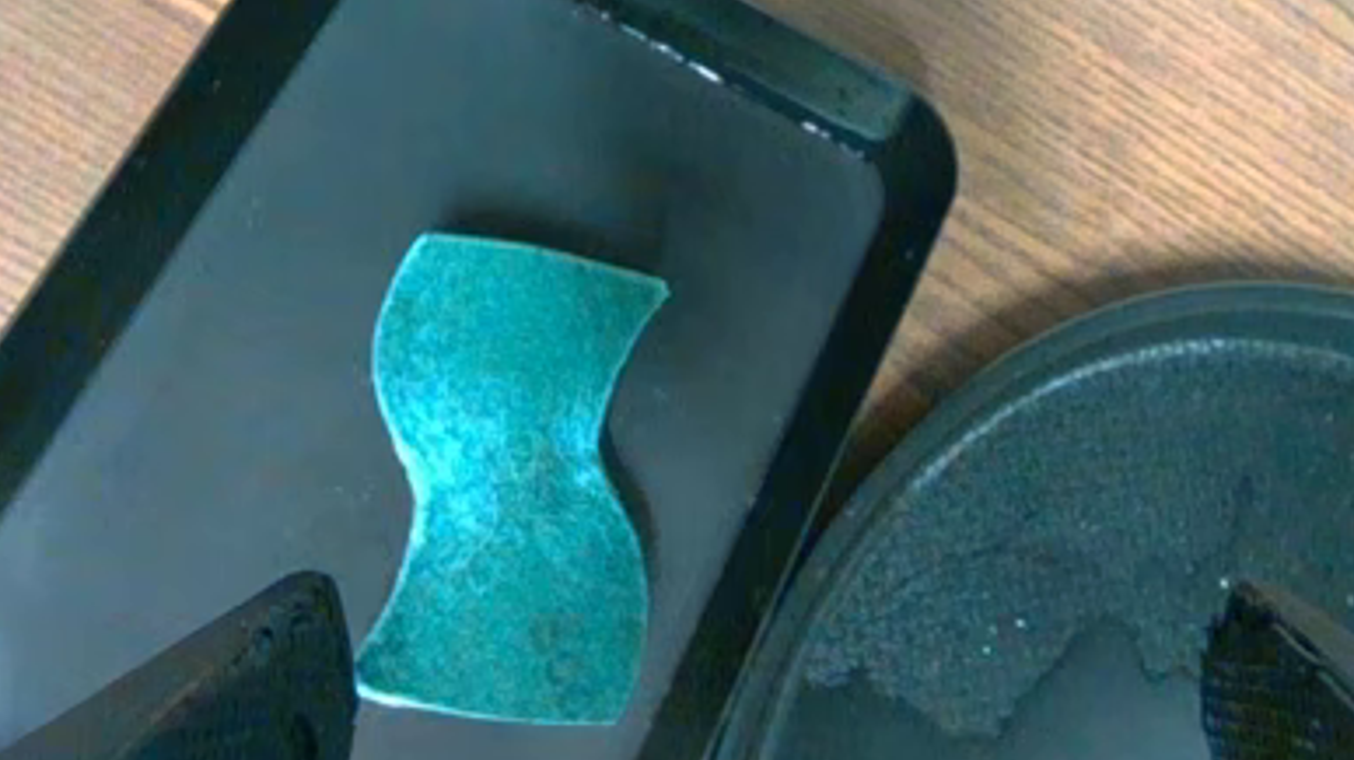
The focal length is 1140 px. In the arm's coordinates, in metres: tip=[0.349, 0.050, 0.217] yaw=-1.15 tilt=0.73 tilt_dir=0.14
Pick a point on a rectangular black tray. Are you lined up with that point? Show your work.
Rectangular black tray: pixel (183, 309)
Spot straight below the gripper: (580, 557)
Error right in the picture ≈ -0.104 m
Error up in the picture ≈ 0.061 m
Picture right, in the arm's axes = (cos(yaw), sin(yaw)) = (cos(-1.15), sin(-1.15)) = (0.408, -0.913)
Picture up, in the arm's axes = (-sin(yaw), cos(yaw)) = (0.913, 0.408)
Move = error right × picture right + error up × picture up = -0.104 × (0.408, -0.913) + 0.061 × (0.913, 0.408) = (0.013, 0.120) m
Goal = tip + move = (0.349, 0.050) + (0.013, 0.120) = (0.362, 0.170) m
Distance to move = √(0.013² + 0.120²) = 0.121 m
Lined up (within 0.02 m)? 0.121 ≥ 0.02, so no
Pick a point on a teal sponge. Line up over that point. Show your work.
Teal sponge: pixel (512, 485)
Spot straight below the gripper: (580, 557)
Error right in the picture ≈ -0.017 m
Error up in the picture ≈ 0.018 m
Picture right, in the arm's axes = (cos(yaw), sin(yaw)) = (cos(-1.15), sin(-1.15)) = (0.408, -0.913)
Picture up, in the arm's axes = (-sin(yaw), cos(yaw)) = (0.913, 0.408)
Move = error right × picture right + error up × picture up = -0.017 × (0.408, -0.913) + 0.018 × (0.913, 0.408) = (0.009, 0.023) m
Goal = tip + move = (0.349, 0.050) + (0.009, 0.023) = (0.358, 0.073) m
Distance to move = √(0.009² + 0.023²) = 0.025 m
Already lined up (within 0.02 m)? 0.025 ≥ 0.02, so no
